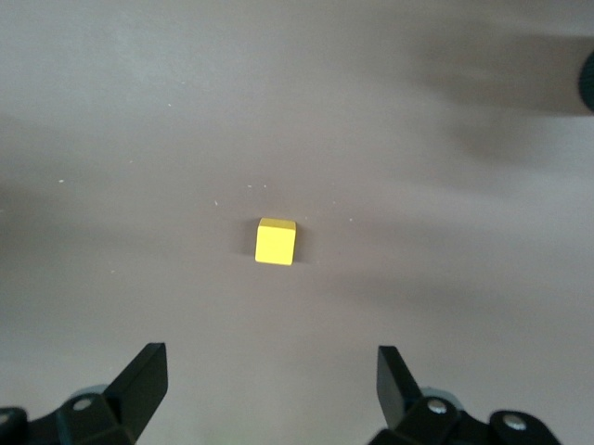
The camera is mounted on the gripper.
measured fingertip distance to the block near (276, 241):
319 millimetres.
